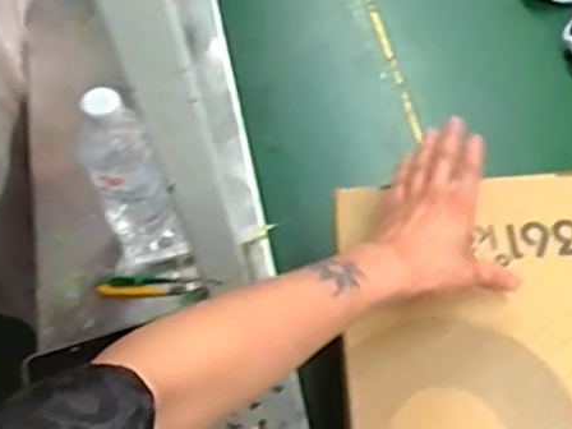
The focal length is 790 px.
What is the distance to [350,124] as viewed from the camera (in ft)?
2.96

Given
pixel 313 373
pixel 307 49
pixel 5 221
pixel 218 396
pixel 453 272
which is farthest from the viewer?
pixel 5 221

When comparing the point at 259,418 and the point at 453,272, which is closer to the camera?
the point at 453,272

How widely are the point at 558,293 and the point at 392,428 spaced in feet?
0.61

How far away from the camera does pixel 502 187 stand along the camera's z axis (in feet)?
2.32

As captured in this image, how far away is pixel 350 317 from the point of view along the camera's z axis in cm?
51.2

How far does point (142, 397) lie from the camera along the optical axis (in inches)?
14.92

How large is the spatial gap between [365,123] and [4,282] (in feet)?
1.96

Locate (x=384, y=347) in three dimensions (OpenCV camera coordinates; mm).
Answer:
(83, 112, 656)

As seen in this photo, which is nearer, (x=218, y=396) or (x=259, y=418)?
(x=218, y=396)

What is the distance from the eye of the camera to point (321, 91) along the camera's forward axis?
936mm

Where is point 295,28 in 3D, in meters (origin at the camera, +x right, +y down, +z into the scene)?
(0.012, -0.238, 1.007)

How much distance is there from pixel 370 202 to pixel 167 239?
0.21m

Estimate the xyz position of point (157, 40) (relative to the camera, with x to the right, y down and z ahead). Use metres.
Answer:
(-0.073, -0.099, 0.450)

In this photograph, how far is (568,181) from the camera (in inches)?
27.60

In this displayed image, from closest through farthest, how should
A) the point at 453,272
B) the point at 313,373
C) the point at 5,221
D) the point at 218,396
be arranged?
the point at 218,396
the point at 453,272
the point at 313,373
the point at 5,221

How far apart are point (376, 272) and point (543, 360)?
0.19 metres

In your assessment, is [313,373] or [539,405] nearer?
[539,405]

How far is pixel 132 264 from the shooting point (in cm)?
79.4

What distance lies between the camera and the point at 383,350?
0.66 m

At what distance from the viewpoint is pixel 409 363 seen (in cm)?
64.6

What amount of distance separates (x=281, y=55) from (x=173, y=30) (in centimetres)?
53.6

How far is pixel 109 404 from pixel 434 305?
0.37m
